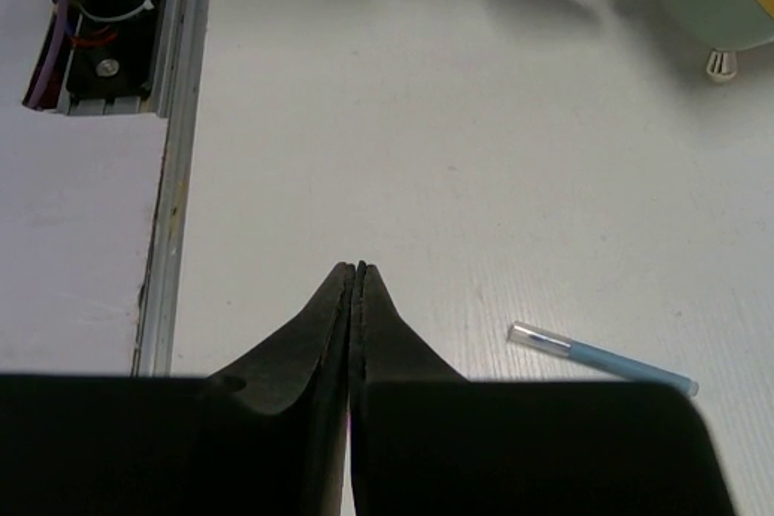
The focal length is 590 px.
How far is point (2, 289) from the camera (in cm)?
41.0
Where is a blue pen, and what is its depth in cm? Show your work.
Location: (528, 335)
Opposite edges: (508, 329), (697, 392)
Size in the image = √((697 - 508)² + (392 - 329)²) = 199 px
Physical size ≈ 12.3 cm
Depth = focal length · physical size / size in the image = 590 · 12.3 / 199 = 36.5 cm
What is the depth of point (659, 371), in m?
0.37
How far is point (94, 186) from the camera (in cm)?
45.0
